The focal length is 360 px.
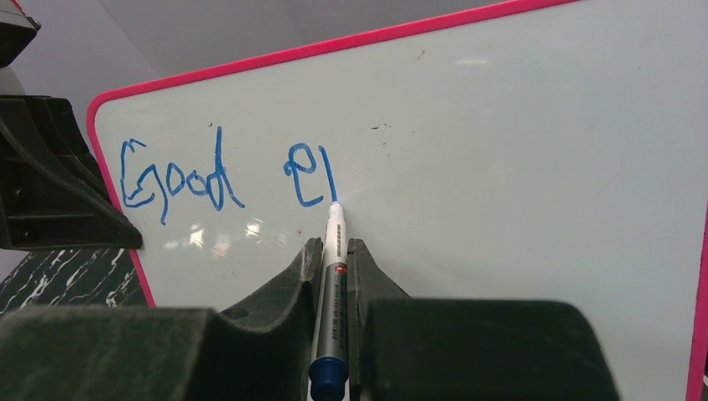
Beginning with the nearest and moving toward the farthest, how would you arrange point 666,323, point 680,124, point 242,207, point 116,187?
point 680,124 < point 666,323 < point 242,207 < point 116,187

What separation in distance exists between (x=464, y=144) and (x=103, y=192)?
0.247m

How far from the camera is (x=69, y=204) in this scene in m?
0.244

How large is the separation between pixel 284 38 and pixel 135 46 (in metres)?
0.379

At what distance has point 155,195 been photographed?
9.54 inches

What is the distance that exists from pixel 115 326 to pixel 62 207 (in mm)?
277

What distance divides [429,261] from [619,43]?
130mm

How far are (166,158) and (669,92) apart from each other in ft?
0.866

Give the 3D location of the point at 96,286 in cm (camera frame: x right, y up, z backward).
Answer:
(-35.6, -11.4, -49.4)

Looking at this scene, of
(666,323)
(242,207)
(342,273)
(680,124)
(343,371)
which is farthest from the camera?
(242,207)

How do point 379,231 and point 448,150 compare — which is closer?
point 448,150

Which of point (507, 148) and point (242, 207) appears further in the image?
point (242, 207)

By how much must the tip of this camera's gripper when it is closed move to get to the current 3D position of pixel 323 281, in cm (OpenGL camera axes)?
(-0.3, -0.9, 2.5)

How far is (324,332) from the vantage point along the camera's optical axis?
0.097m

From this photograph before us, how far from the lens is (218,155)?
219 millimetres

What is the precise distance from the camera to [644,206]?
160 mm

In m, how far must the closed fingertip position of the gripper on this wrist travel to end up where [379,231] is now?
0.058

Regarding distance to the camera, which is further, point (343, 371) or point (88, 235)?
point (88, 235)

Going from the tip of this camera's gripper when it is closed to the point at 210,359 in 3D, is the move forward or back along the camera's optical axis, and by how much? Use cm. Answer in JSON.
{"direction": "back", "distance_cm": 11.0}

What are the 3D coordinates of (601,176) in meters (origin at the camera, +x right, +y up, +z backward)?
(0.112, 0.012, -0.162)

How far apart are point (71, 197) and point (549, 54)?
29.7cm

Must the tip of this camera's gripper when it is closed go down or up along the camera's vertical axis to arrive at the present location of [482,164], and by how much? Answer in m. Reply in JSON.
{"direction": "up", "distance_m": 0.037}

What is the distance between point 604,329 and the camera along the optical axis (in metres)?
0.181

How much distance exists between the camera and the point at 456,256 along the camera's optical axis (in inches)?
7.61

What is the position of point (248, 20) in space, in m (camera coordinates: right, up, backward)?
(-0.179, 0.310, -0.606)

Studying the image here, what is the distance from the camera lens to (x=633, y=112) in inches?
6.00

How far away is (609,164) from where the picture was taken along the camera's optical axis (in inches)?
6.30
